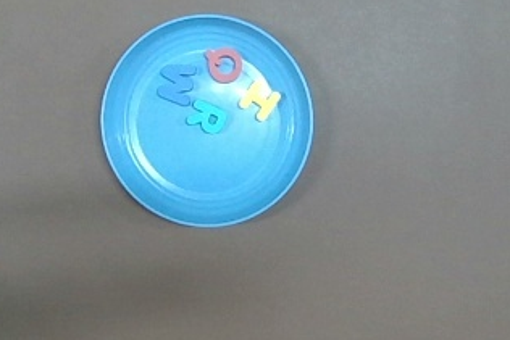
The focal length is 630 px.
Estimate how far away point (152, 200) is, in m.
0.597
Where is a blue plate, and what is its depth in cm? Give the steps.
Location: (209, 115)
Edges: (100, 120), (312, 120)
Apparent size = 312 - 100 = 212 px
Physical size ≈ 19.8 cm
Distance = focal length · physical size / apparent size = 630 · 19.8 / 212 = 58.8 cm
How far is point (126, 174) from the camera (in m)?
0.594
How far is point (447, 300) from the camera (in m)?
0.620
